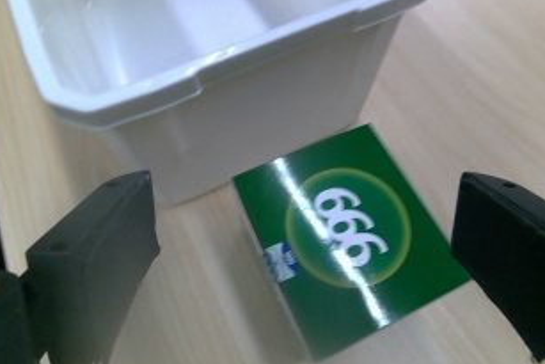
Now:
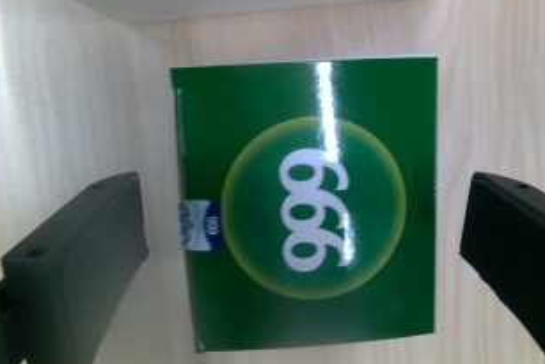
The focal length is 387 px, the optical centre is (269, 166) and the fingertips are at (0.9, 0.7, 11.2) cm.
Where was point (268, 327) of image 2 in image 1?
[345, 315]
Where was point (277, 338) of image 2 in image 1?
[354, 321]
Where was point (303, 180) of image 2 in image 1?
[332, 208]
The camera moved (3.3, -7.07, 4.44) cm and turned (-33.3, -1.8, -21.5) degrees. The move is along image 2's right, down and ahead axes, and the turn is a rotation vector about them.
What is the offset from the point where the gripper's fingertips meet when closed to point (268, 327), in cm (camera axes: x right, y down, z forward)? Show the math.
Match in image 1: (345, 315)
Lens distortion: small
With the camera's turn undone = (345, 315) rotated by (33.3, 1.8, 21.5) degrees = (337, 106)
Parallax in y = 106 - 327 = -221 px
Pixels from centre = 106 - 166 = -60 px
Depth = (focal length · move down - pixels from centre · move ahead) / parallax = (387 · (-7.07) - (-60) · 4.44) / (-221) = (-2736.09 - (-266.4)) / (-221) = -2469.69 / (-221) = 11.2 cm
Right of the camera = (x - centre x) · depth / focal length = (268 - 269) · 11.2 / 387 = 0.0 cm
Down from the camera = (y - centre y) · depth / focal length = (327 - 166) · 11.2 / 387 = 4.7 cm
From the fingertips = (right, down, depth) - fingertips = (0.0, 4.7, 11.2) - (0.9, 0.7, 11.2) = (-0.9, 4.0, 0.0) cm
Is that point where the fingertips would close? no
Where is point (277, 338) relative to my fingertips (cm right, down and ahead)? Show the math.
Match in image 1: (354, 321)
Lens distortion: small
With the camera's turn undone = (354, 321) rotated by (33.3, 1.8, 21.5) degrees = (342, 114)
Parallax in y = 114 - 338 = -224 px
Pixels from centre = 114 - 166 = -52 px
Depth = (focal length · move down - pixels from centre · move ahead) / parallax = (387 · (-7.07) - (-52) · 4.44) / (-224) = (-2736.09 - (-230.88)) / (-224) = -2505.21 / (-224) = 11.2 cm
Right of the camera = (x - centre x) · depth / focal length = (277 - 269) · 11.2 / 387 = 0.2 cm
Down from the camera = (y - centre y) · depth / focal length = (338 - 166) · 11.2 / 387 = 5.0 cm
From the fingertips = (right, down, depth) - fingertips = (0.2, 5.0, 11.2) - (0.9, 0.7, 11.2) = (-0.7, 4.3, 0.0) cm
Is that point where the fingertips would close? no
